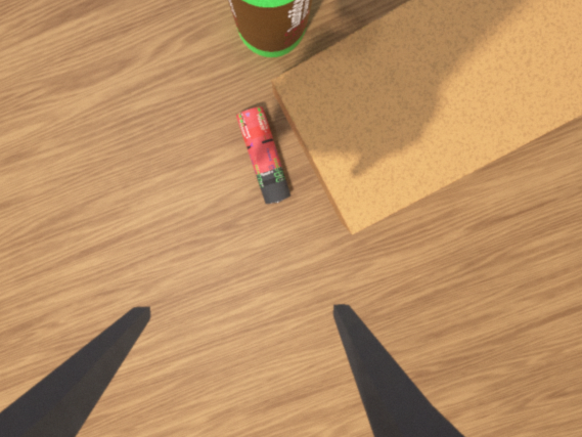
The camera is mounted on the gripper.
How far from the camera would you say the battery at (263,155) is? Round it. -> 27 cm, roughly.
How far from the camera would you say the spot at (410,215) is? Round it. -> 30 cm, roughly.
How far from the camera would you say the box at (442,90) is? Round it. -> 24 cm, roughly.
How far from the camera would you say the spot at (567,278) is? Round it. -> 31 cm, roughly.
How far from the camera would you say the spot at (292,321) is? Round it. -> 31 cm, roughly.
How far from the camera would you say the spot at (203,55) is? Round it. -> 28 cm, roughly.
